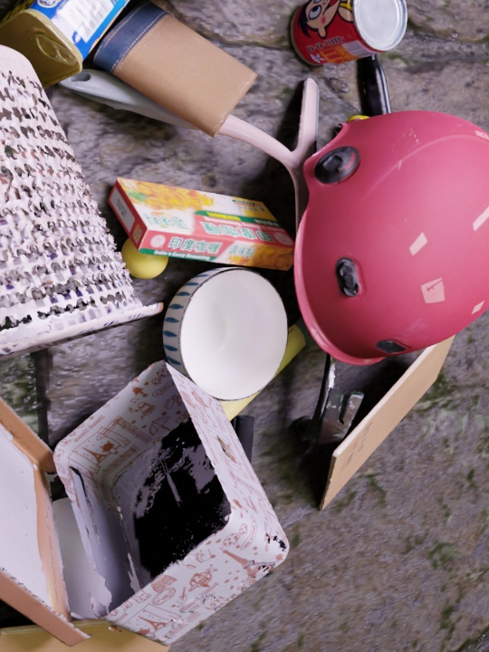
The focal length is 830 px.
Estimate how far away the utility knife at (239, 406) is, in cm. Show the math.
Edge pixels: (304, 334), (227, 417)
Physical size across the line of sight: about 10.8 cm
Size in the image = sqrt((304 - 227)^2 + (417 - 334)^2) = 113 px
Distance = focal length * physical size / size in the image = 830 * 10.8 / 113 = 79.3 cm
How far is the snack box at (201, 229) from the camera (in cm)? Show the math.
Edge pixels: (113, 211), (294, 242)
Physical size across the line of sight: about 15.8 cm
Size in the image = sqrt((294 - 113)^2 + (242 - 211)^2) = 184 px
Distance = focal length * physical size / size in the image = 830 * 15.8 / 184 = 71.3 cm
